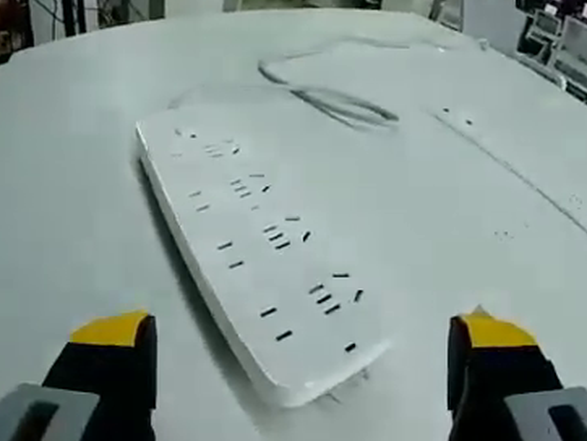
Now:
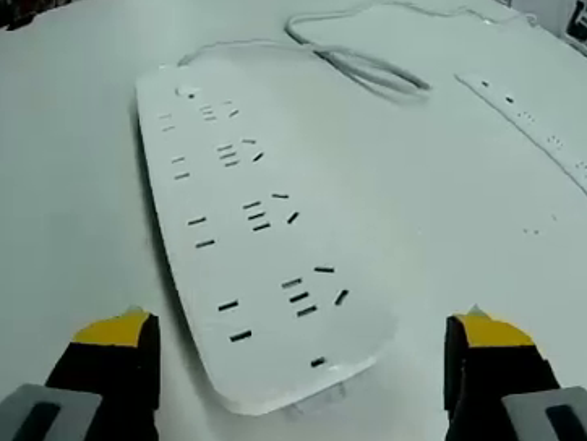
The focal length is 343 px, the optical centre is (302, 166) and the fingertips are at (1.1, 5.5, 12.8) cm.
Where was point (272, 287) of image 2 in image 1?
[300, 293]
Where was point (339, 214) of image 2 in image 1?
[344, 231]
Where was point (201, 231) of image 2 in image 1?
[230, 254]
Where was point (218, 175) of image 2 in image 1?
[235, 205]
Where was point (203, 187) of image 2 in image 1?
[224, 216]
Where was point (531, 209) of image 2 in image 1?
[499, 218]
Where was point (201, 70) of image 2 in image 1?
[195, 112]
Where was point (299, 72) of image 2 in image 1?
[279, 110]
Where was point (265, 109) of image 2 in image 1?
[260, 146]
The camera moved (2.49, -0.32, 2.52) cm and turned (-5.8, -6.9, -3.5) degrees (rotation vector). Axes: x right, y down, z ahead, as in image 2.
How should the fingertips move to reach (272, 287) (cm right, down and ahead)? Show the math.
Same point in image 1: (300, 293)
Lens distortion: small
Corrected for the turn = (300, 293) rotated by (5.8, 6.9, 3.5) degrees = (334, 256)
Parallax in x = 334 - 272 = 62 px
Pixels from centre = 334 - 302 = 32 px
Depth = (focal length * move right - pixels from centre * move ahead) / parallax = (343 * 2.49 - 32 * 2.52) / 62 = (854.07 - 80.64) / 62 = 773.43 / 62 = 12.5 cm
Right of the camera: about -1.2 cm
Down from the camera: about 4.6 cm
Offset = (right, down, depth) - fingertips = (-1.2, 4.6, 12.5) - (1.1, 5.5, 12.8) = (-2.3, -0.9, -0.3) cm
Would the fingertips close on that exact spot? maybe
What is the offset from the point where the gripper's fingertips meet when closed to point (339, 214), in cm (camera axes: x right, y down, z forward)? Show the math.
Same point in image 1: (344, 231)
Lens distortion: small
Corrected for the turn = (344, 231) rotated by (5.8, 6.9, 3.5) degrees = (383, 200)
Parallax in x = 383 - 339 = 44 px
Pixels from centre = 383 - 302 = 81 px
Depth = (focal length * move right - pixels from centre * move ahead) / parallax = (343 * 2.49 - 81 * 2.52) / 44 = (854.07 - 204.12) / 44 = 649.95 / 44 = 14.8 cm
Right of the camera = (x - centre x) * depth / focal length = (339 - 302) * 14.8 / 343 = 1.6 cm
Down from the camera = (y - centre y) * depth / focal length = (214 - 166) * 14.8 / 343 = 2.1 cm
Offset = (right, down, depth) - fingertips = (1.6, 2.1, 14.8) - (1.1, 5.5, 12.8) = (0.5, -3.4, 2.0) cm
Would the fingertips close on that exact spot? no
